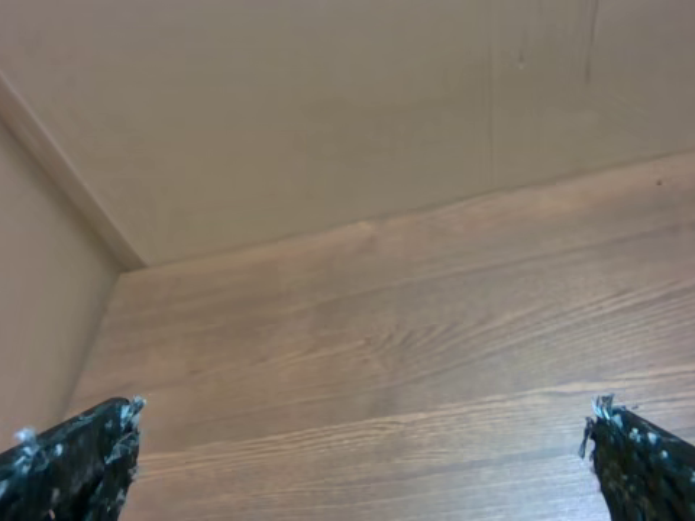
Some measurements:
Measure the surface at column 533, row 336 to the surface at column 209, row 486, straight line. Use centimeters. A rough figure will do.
About 46 cm
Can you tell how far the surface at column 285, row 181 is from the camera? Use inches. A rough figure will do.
About 31 in
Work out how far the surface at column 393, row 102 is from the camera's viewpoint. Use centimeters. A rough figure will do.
About 70 cm
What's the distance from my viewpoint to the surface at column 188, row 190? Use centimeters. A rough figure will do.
About 81 cm
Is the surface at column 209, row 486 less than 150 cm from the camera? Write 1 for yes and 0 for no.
1
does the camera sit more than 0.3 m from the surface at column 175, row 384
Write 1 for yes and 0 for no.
1
